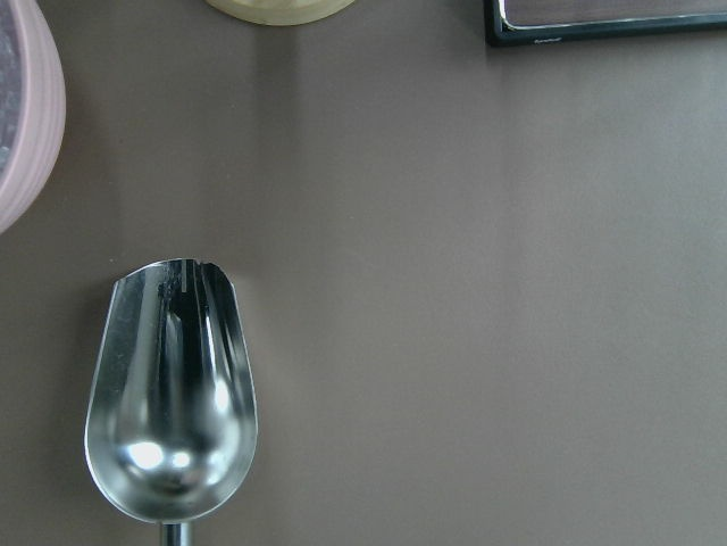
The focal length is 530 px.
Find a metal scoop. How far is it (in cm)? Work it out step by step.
Position in the image: (173, 418)
Edges: (155, 521), (200, 263)
Span in the image = √((200 − 155)² + (521 − 263)²) = 262 px
Actual span ≈ 14.6 cm
Distance = focal length × actual span / span in the image = 530 × 14.6 / 262 = 29.5 cm
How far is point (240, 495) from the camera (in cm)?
34.0
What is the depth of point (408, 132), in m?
0.321
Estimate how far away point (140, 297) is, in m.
0.306
